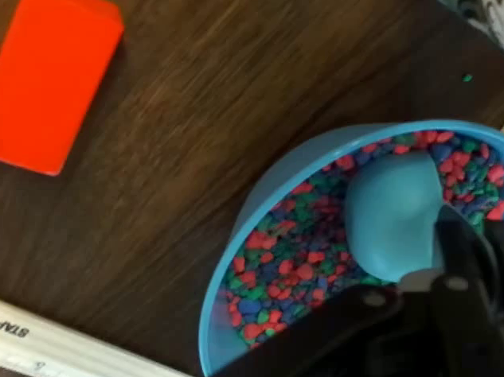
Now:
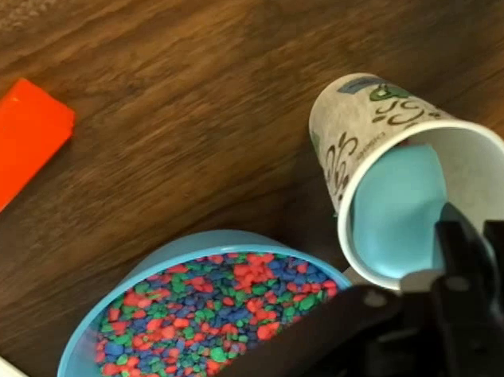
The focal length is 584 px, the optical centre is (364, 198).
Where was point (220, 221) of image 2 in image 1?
[330, 119]
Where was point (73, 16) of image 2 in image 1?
out of view
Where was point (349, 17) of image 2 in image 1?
out of view
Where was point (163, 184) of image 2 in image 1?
[253, 85]
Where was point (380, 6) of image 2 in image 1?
out of view
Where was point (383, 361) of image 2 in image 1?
on the gripper
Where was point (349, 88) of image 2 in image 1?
out of view
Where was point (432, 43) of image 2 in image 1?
out of view
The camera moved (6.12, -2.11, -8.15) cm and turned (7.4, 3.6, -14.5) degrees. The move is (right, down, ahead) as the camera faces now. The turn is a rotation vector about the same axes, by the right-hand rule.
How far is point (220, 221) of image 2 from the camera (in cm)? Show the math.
Match in image 1: (330, 119)
Lens distortion: small
With the camera's turn undone = (330, 119) rotated by (-7.4, -3.6, 14.5) degrees = (305, 183)
Parallax in x = 305 - 220 = 85 px
Pixels from centre = 305 - 364 = -59 px
Depth = (focal length * move right - pixels from centre * move ahead) / parallax = (584 * 6.12 - (-59) * (-8.15)) / 85 = (3574.08 - 480.85) / 85 = 3093.23 / 85 = 36.4 cm
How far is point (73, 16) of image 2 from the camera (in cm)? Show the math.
Match in image 1: out of view, so can't triangulate
Estimated depth ~ 27.8 cm
